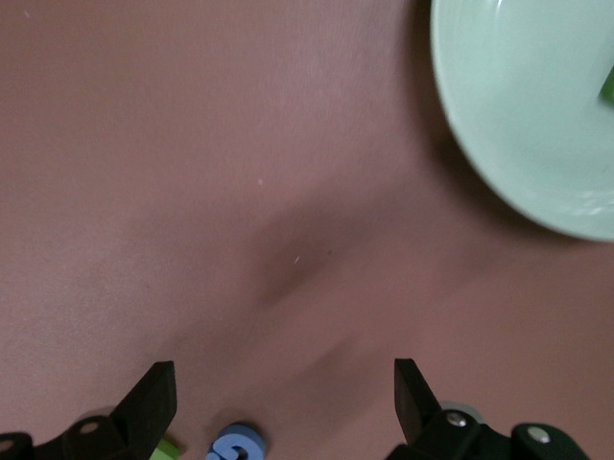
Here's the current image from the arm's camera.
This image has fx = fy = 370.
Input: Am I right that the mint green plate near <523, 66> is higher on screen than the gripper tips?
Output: Yes.
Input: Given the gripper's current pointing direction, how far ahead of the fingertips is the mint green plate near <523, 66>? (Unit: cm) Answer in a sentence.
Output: Ignoring sideways offset, the mint green plate near <523, 66> is ahead of the fingertips along the gripper's axis by 3.4 centimeters.
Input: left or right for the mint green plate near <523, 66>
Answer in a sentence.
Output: To bring the tool in line with the mint green plate near <523, 66>, nudge it right.
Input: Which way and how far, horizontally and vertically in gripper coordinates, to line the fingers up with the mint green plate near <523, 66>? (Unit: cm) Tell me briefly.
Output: Go 11.8 centimeters right and 13.9 centimeters up.
